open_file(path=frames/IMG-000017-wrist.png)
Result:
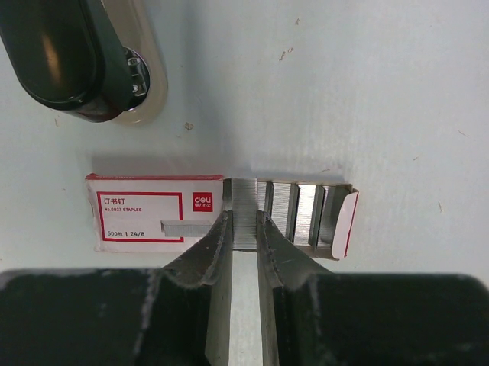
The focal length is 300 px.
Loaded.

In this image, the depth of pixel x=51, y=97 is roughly 8 cm.
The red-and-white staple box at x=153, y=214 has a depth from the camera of 15 cm.
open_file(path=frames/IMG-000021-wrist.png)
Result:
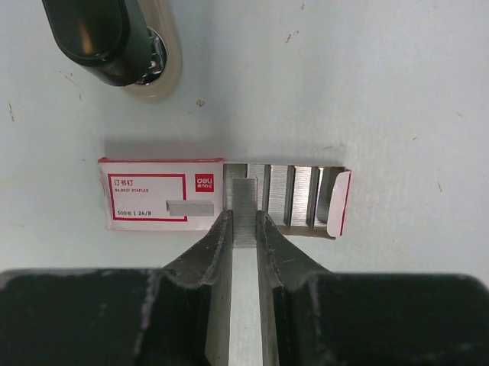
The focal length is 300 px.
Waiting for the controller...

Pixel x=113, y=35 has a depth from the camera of 10 cm.
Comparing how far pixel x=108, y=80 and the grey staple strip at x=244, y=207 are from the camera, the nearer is pixel x=108, y=80.
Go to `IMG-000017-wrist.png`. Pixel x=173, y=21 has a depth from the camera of 13 cm.
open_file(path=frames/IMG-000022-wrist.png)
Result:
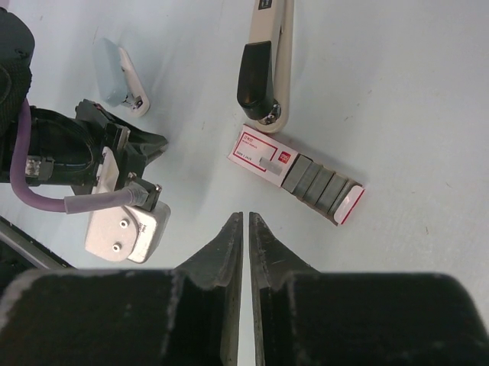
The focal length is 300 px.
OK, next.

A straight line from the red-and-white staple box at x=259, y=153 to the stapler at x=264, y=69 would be 8 cm long.
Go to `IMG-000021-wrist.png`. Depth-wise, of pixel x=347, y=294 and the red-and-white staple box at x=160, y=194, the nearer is pixel x=347, y=294.
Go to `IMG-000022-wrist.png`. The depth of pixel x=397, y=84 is 26 cm.
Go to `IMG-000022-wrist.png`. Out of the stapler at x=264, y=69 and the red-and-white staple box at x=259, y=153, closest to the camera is the stapler.
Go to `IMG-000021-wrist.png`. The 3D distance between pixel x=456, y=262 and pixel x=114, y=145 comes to 21 cm.
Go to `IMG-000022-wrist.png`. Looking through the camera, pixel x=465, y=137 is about 24 cm away.
